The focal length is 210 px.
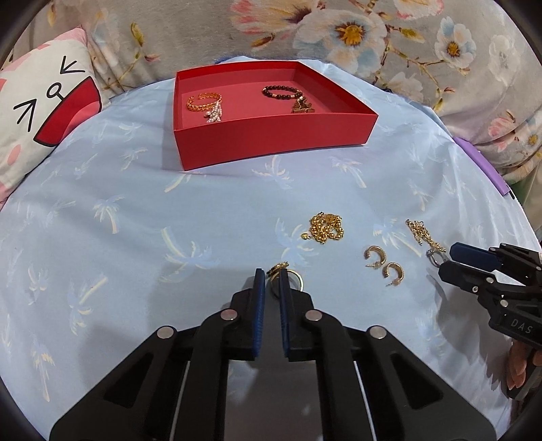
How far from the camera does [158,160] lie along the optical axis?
203 millimetres

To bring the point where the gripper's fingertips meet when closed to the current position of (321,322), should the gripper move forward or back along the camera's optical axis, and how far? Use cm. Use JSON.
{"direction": "back", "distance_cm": 5.8}

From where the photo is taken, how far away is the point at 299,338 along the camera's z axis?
0.067 metres

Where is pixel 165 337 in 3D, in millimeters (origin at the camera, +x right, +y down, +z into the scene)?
(-39, 43, 60)

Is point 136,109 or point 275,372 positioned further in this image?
point 136,109

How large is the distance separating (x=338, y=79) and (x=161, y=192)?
41.5cm

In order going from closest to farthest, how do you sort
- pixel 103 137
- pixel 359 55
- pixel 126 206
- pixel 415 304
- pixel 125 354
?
pixel 125 354 → pixel 415 304 → pixel 126 206 → pixel 103 137 → pixel 359 55

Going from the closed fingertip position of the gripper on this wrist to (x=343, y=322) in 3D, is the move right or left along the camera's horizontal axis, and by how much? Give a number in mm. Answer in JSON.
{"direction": "right", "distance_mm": 46}

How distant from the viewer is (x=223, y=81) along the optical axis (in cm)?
32.6

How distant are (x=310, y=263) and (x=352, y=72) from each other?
1.632 ft

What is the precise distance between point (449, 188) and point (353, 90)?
267 millimetres

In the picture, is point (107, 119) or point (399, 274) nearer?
point (399, 274)

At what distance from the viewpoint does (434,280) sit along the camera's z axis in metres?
0.134

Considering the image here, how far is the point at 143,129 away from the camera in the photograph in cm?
24.5

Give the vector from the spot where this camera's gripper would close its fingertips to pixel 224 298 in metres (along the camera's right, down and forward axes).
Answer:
(-0.028, 0.013, -0.012)

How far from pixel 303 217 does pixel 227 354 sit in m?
0.124

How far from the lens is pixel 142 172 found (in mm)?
188

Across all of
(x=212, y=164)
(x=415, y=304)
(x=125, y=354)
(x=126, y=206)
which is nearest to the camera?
(x=125, y=354)

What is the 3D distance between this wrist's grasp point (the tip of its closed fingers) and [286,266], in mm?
12

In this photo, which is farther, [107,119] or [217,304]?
[107,119]

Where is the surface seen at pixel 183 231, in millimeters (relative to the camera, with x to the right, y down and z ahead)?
(-66, 8, 147)

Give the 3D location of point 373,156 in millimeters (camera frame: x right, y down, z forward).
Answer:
(136, -84, 245)

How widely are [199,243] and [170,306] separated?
5.0 centimetres

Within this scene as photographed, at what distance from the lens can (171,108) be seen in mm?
283

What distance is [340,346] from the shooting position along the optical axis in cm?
5.9

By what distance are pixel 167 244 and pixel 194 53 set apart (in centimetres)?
45.3

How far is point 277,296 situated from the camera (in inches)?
4.79
